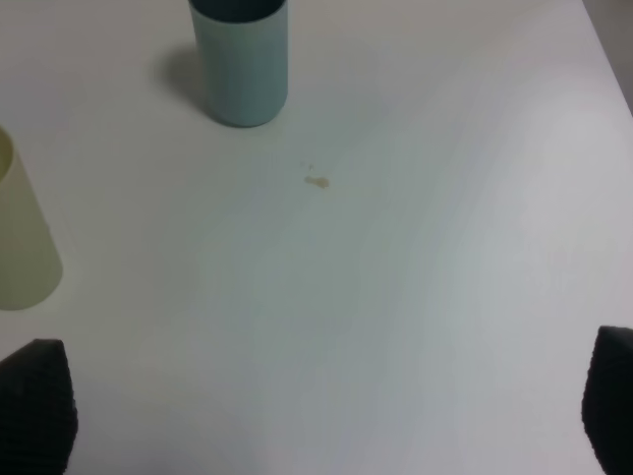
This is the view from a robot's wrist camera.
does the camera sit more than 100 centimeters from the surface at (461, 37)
Nope.
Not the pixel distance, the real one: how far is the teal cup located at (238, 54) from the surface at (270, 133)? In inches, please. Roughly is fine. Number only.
3
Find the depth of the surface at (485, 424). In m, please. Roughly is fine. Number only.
0.36
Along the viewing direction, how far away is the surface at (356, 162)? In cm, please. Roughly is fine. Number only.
48
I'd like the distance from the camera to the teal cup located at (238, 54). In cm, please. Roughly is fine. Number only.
43
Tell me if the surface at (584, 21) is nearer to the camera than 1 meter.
Yep.
